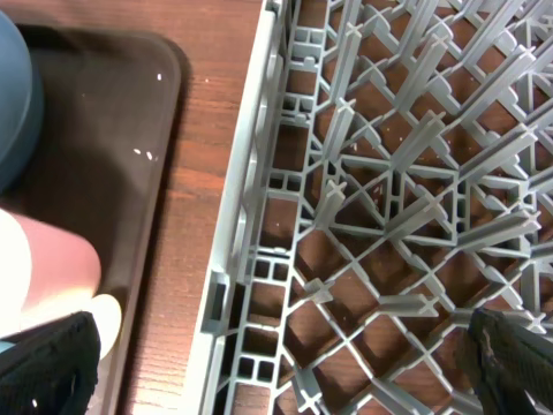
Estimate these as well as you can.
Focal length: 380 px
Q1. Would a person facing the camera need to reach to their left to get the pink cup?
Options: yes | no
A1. no

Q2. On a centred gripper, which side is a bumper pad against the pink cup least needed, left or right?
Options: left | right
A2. right

